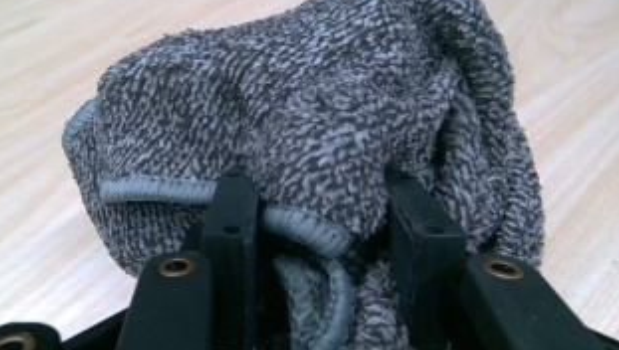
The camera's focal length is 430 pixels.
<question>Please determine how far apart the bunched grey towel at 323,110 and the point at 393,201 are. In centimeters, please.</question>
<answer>2.4</answer>
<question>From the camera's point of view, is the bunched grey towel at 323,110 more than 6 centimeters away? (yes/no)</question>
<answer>yes</answer>
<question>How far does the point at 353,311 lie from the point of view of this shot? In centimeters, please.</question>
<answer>8.4</answer>
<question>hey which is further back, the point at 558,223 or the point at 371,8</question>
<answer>point at 558,223</answer>
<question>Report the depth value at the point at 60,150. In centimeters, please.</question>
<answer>21.2</answer>
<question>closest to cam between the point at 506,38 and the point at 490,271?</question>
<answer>point at 490,271</answer>
